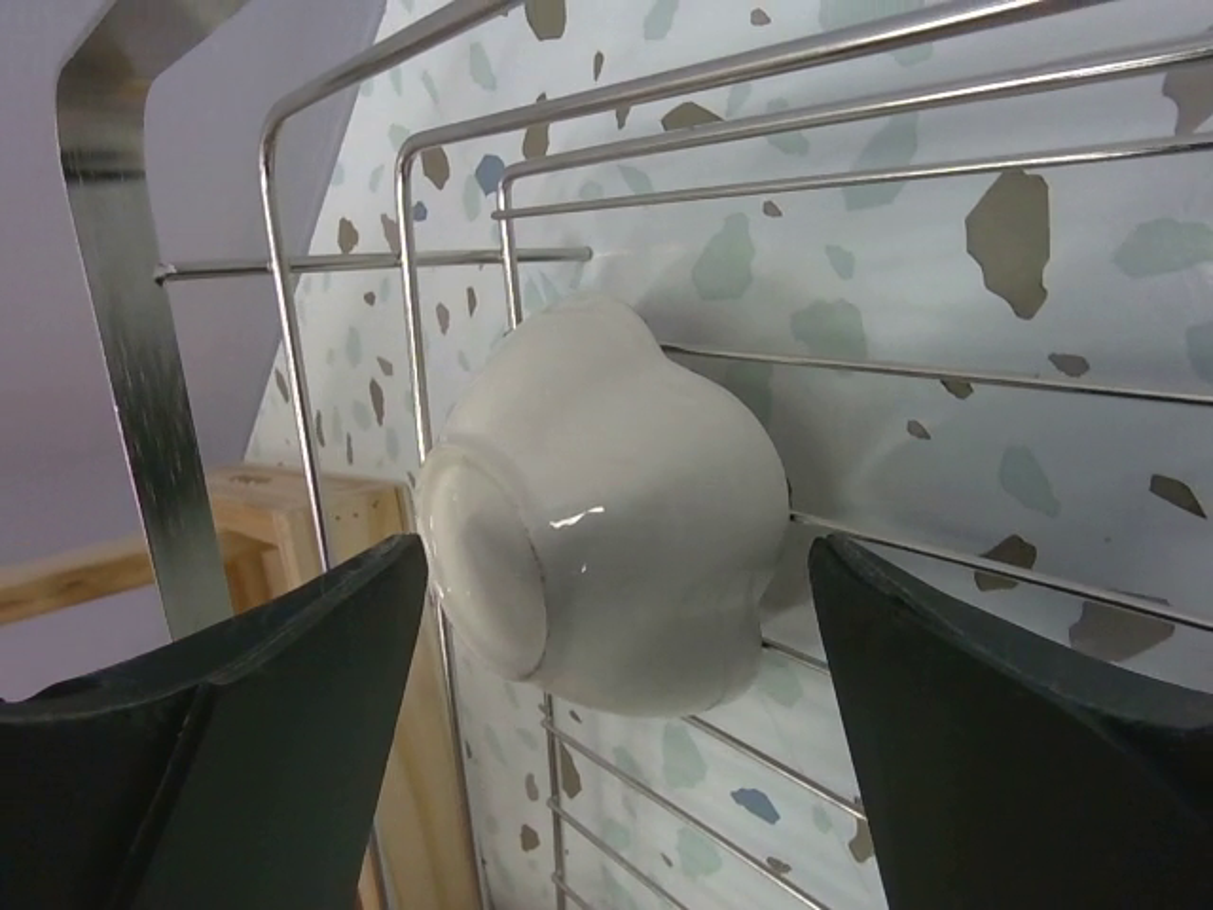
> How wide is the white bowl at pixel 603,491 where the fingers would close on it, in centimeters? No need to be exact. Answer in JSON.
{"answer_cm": 8}
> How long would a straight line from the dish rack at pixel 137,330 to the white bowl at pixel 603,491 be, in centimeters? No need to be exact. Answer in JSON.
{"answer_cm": 10}
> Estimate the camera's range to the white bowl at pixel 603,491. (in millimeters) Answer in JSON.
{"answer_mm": 133}
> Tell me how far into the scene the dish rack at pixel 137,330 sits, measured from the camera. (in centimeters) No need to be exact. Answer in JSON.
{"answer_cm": 15}
